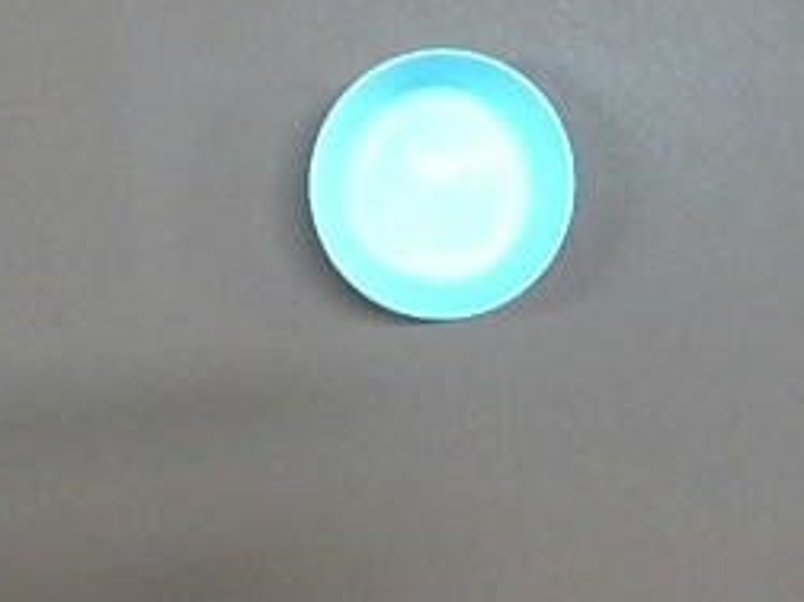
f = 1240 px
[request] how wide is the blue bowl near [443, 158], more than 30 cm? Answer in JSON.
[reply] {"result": false}
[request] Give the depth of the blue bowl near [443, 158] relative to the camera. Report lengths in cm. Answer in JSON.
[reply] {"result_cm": 58.9}
